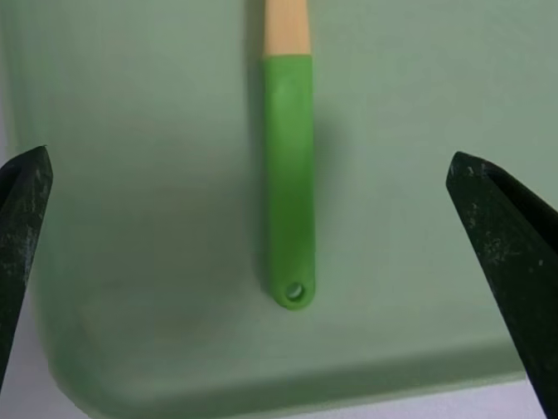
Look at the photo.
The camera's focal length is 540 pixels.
Based on this photo, what's the distance between the green handle at pixel (288, 129) and the spot at (215, 217)? Use centimetres. 3.6 centimeters
Based on this photo, what's the distance between the spot at (88, 265) and the green tray at pixel (506, 46)? Use centimetres. 14.9 centimeters
Based on this photo, what's the distance between the spot at (166, 10) and the spot at (167, 418)? Use centimetres. 12.7 centimeters
